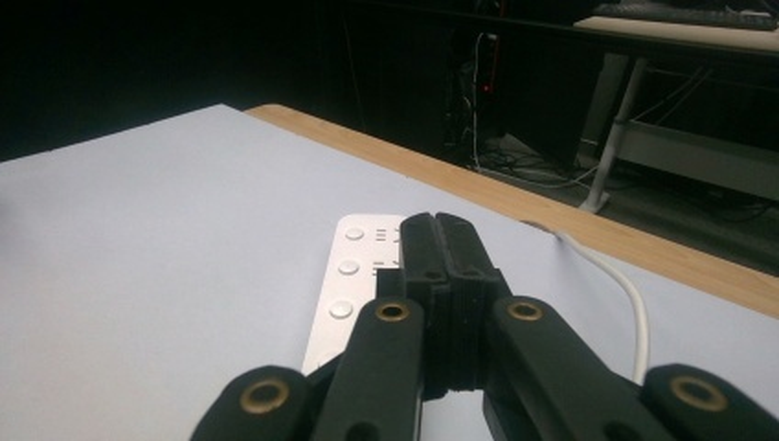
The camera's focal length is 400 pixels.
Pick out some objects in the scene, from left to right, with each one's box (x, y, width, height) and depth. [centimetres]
1. white power strip: [301, 215, 103, 160], 33.0 cm
2. white cable: [555, 232, 95, 152], 24.4 cm
3. gray metal desk: [575, 17, 204, 196], 138.2 cm

